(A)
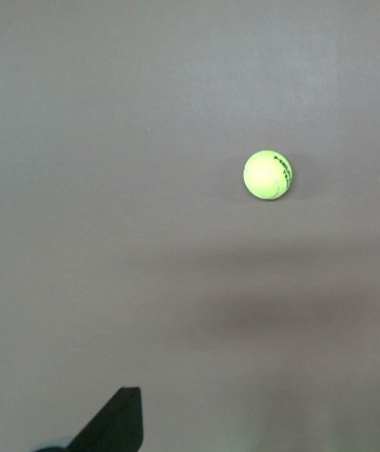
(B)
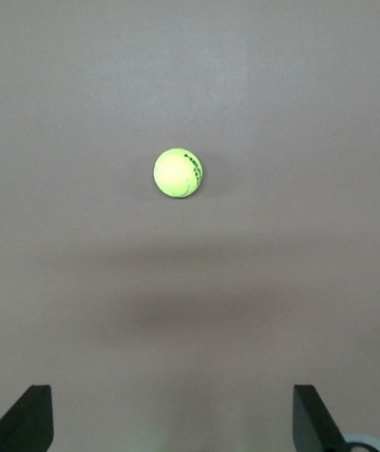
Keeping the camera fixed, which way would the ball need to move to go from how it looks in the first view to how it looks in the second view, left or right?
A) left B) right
A
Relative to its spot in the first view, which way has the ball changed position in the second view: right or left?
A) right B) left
B
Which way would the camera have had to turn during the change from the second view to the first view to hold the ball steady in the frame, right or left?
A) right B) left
A
